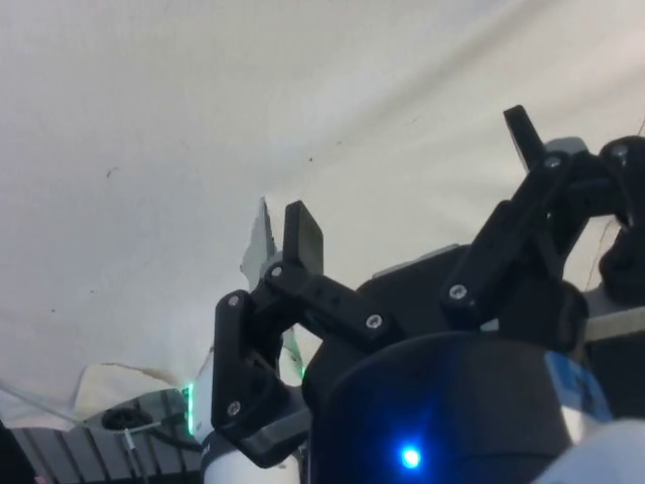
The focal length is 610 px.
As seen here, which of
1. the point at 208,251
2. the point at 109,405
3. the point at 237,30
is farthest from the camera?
the point at 109,405

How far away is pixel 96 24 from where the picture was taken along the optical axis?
507 millimetres

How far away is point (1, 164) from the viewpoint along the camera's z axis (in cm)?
58.3

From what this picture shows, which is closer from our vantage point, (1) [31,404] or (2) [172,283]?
(2) [172,283]

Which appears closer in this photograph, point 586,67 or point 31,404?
point 586,67

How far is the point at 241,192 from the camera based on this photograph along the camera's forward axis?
2.085 feet

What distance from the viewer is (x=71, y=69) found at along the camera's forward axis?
52.9cm

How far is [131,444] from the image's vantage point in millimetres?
913

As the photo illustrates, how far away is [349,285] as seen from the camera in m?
0.75

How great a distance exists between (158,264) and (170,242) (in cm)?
3.7

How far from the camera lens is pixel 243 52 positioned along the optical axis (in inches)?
21.14

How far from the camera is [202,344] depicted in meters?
0.77

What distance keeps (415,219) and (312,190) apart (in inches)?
4.96

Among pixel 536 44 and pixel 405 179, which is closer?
pixel 536 44

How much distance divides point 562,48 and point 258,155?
0.30m

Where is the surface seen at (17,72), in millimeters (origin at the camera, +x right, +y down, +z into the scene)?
(-261, -154, 525)

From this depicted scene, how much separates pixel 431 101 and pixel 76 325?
487 mm

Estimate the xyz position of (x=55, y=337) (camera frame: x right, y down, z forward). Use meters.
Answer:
(-0.327, 0.103, 0.751)

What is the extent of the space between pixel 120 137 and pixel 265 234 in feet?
0.60

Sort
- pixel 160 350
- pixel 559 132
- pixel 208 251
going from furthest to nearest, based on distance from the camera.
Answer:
pixel 160 350, pixel 208 251, pixel 559 132

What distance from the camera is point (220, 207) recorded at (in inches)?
25.44

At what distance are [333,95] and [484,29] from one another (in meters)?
0.14

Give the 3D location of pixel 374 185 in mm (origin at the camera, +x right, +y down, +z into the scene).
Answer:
(53, -72, 649)
